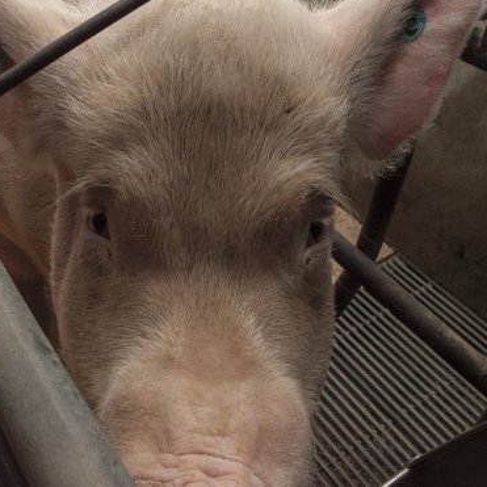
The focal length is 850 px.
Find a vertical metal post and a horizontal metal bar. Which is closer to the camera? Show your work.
Vertical metal post: at (373, 227), depth ≈ 115.5 cm
Horizontal metal bar: at (419, 319), depth ≈ 101.1 cm
Compare the depths: 101.1 < 115.5
Closer to the camera: horizontal metal bar
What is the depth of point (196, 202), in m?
0.646
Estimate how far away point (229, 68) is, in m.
0.668
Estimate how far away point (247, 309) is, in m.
0.639
